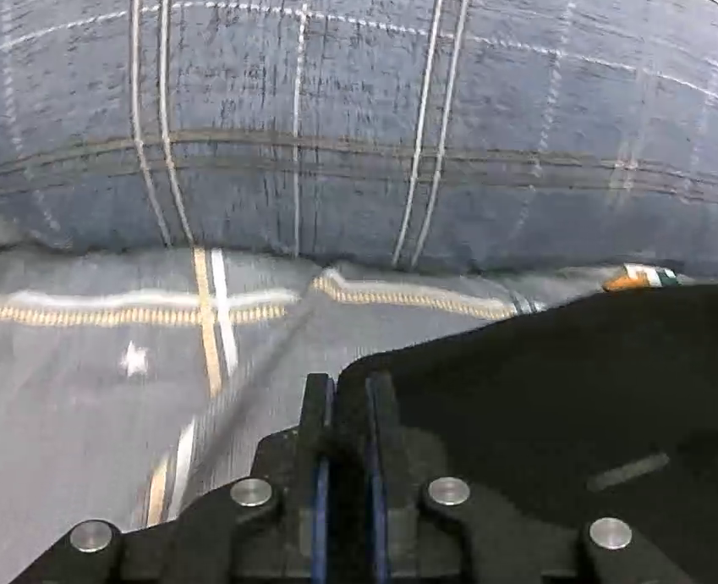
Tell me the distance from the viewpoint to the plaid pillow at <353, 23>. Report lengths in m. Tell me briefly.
Maybe 0.250 metres.
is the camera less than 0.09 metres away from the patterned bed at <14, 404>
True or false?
False.
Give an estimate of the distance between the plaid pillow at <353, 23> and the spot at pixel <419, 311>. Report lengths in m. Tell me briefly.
Approximately 0.168 metres.
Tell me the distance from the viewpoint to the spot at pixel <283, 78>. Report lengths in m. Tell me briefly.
0.258 metres from the camera.
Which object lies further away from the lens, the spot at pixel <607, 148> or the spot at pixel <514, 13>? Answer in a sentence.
It would be the spot at pixel <607, 148>.
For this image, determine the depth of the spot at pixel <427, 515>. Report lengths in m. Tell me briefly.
Roughly 0.081 metres.
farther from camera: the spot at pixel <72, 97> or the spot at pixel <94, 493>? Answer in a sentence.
The spot at pixel <72, 97> is the farther one.
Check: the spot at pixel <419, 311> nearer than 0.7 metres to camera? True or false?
True.
